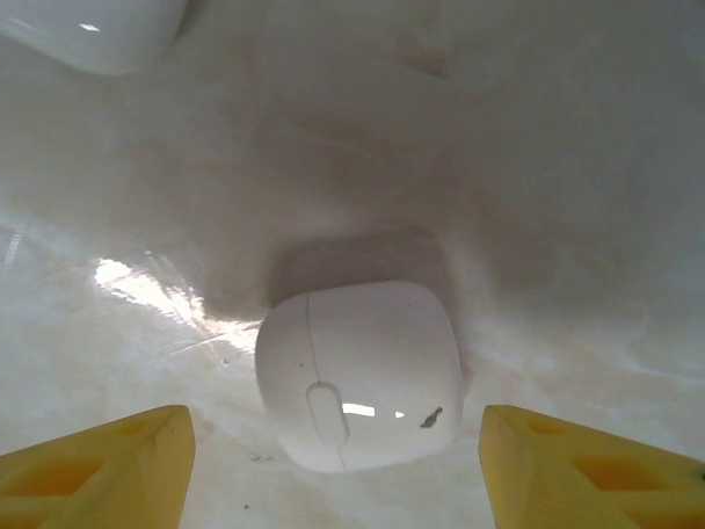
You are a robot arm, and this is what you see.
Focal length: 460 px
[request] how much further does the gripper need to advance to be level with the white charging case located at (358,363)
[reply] 0.6 cm.
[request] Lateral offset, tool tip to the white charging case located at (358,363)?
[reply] 0.4 cm right.
